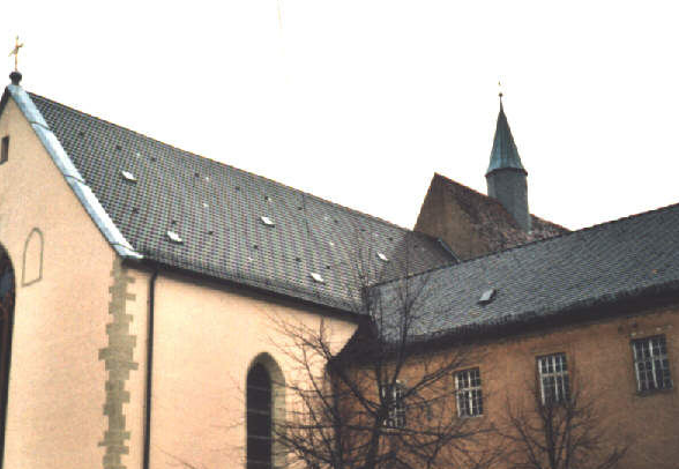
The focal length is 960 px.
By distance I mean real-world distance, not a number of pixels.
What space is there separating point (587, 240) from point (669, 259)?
3616 millimetres

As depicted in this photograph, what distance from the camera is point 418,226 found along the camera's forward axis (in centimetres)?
3755

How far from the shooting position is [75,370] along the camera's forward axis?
66.7ft

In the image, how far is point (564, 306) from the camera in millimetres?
20643

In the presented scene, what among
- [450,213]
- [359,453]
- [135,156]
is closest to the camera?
[359,453]

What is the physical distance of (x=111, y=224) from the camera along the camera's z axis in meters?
21.2

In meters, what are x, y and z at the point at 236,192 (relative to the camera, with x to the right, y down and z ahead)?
(-3.05, -1.24, 28.41)

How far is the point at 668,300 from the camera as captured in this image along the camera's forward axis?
753 inches

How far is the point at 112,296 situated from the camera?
2011 cm

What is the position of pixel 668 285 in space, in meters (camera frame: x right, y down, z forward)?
(6.58, 1.03, 19.16)

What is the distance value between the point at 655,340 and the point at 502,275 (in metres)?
5.72

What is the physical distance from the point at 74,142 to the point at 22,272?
3862 millimetres

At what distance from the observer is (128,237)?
71.2 feet

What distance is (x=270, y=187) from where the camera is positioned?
30.5 meters

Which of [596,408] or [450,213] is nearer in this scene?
[596,408]

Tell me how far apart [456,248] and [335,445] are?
1826 cm

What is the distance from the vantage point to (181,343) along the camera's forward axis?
2117cm

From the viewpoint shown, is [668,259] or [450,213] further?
[450,213]

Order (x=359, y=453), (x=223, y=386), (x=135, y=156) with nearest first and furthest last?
(x=359, y=453) → (x=223, y=386) → (x=135, y=156)

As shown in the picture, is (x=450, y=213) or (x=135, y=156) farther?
(x=450, y=213)

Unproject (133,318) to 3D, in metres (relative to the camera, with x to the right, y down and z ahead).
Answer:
(-4.32, 1.76, 20.11)

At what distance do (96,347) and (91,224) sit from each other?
2.86 meters

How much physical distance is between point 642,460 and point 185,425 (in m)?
9.43
